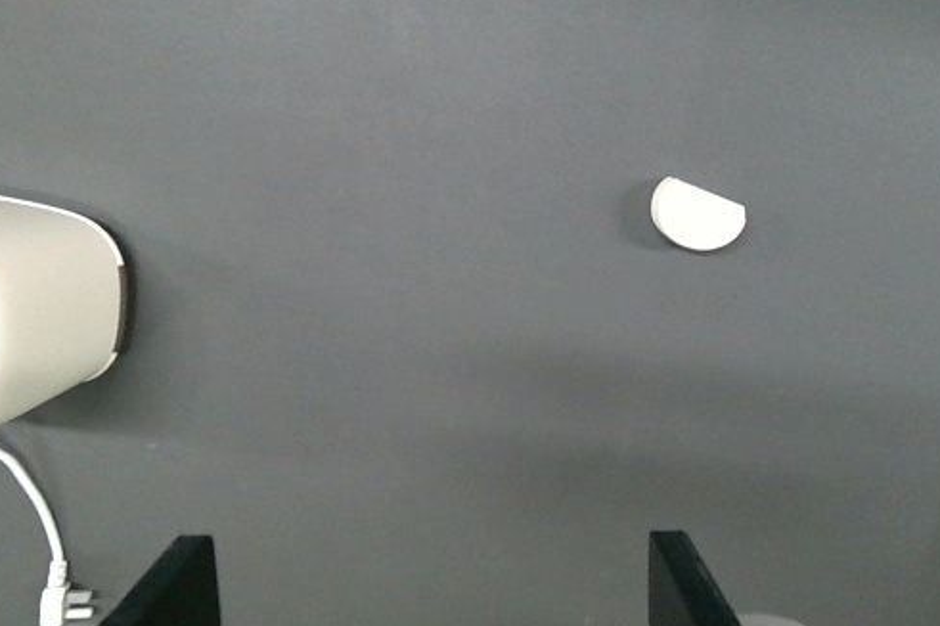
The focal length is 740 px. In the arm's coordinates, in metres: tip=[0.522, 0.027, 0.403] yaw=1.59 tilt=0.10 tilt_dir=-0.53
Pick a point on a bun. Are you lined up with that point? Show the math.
Bun: at (699, 213)
Spot straight below the gripper: (497, 289)
Gap right in the picture: about 0.145 m
Gap up in the picture: about 0.057 m
Picture right, in the arm's axes = (cos(yaw), sin(yaw)) = (cos(1.59), sin(1.59)) = (-0.019, 1.000)
Picture up, in the arm's axes = (-sin(yaw), cos(yaw)) = (-1.000, -0.019)
Move = gap right * picture right + gap up * picture up = 0.145 * (-0.019, 1.000) + 0.057 * (-1.000, -0.019) = (-0.060, 0.144) m
New position = tip + move = (0.522, 0.027) + (-0.060, 0.144) = (0.462, 0.171) m
Distance to move = sqrt((-0.060)^2 + 0.144^2) = 0.156 m
Lined up (within 0.02 m)? 0.156 >= 0.02, so no
